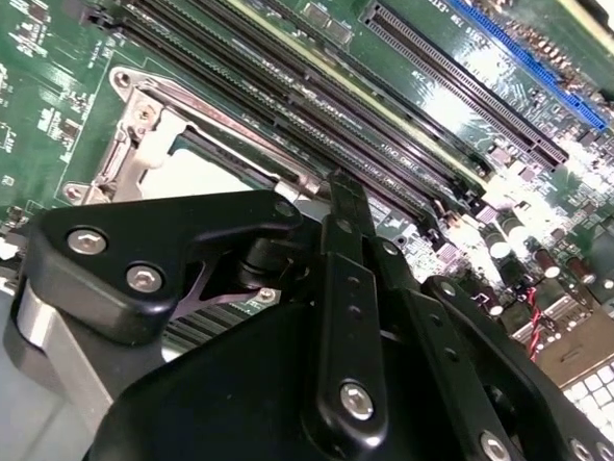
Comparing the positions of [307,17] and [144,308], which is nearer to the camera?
[144,308]

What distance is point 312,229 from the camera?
12.0cm

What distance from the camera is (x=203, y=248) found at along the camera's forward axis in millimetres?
92

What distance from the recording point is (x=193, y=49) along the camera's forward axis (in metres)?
0.136

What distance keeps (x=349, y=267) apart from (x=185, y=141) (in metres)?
0.089

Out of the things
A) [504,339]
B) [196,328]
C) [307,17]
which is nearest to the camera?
[504,339]

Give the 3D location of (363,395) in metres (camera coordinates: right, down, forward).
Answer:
(0.009, 0.026, 0.065)

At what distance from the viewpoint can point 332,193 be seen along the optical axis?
0.463ft

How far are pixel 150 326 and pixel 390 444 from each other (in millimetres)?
45

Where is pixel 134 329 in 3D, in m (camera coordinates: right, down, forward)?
(-0.029, 0.017, 0.070)

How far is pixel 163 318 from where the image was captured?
7.3 cm

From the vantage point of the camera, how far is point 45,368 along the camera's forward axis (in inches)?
3.12

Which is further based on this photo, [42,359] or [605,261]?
[605,261]

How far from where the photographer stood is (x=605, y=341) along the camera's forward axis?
166mm

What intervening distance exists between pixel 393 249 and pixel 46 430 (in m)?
0.155

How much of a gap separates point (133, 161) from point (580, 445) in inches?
6.20

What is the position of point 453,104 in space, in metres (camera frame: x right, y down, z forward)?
(0.052, -0.045, 0.145)

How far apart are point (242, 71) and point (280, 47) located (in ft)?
0.050

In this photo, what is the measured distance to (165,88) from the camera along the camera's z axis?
14.6cm

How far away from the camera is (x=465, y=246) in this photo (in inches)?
7.07

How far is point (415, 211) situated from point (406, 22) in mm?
71

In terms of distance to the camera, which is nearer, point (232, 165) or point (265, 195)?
point (265, 195)

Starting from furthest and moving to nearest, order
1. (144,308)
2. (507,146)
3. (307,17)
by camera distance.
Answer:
(507,146)
(307,17)
(144,308)
